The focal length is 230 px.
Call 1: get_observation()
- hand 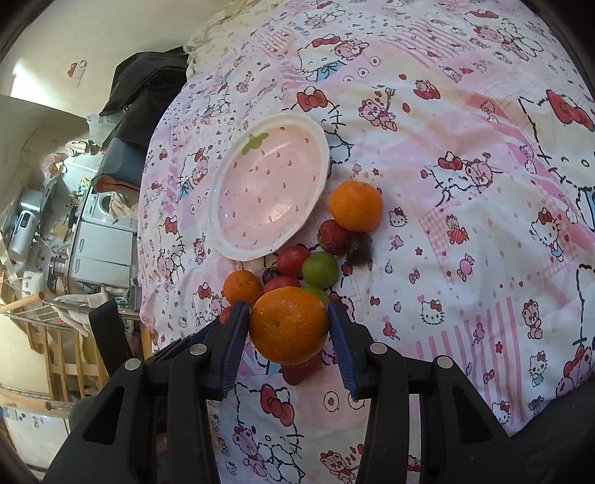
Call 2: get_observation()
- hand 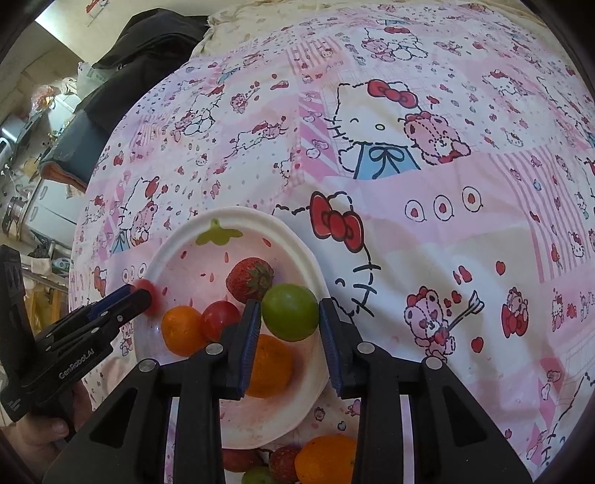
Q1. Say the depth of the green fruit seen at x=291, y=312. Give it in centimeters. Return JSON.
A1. {"estimate_cm": 11.0}

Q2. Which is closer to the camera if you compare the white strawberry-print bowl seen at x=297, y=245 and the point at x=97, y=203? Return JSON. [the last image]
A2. {"estimate": "white strawberry-print bowl seen at x=297, y=245"}

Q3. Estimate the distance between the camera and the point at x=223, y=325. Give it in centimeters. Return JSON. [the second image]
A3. {"estimate_cm": 15.6}

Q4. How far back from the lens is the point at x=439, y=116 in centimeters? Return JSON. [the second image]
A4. {"estimate_cm": 14.0}

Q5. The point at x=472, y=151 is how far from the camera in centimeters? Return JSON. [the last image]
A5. {"estimate_cm": 11.9}

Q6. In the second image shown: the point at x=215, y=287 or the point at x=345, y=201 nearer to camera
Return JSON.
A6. {"estimate": "point at x=345, y=201"}

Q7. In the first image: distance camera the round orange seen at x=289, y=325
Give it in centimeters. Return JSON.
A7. {"estimate_cm": 10.2}

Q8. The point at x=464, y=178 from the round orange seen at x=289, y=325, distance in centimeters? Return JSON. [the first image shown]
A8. {"estimate_cm": 16.5}

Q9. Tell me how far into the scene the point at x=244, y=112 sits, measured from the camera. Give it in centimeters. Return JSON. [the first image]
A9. {"estimate_cm": 34.9}

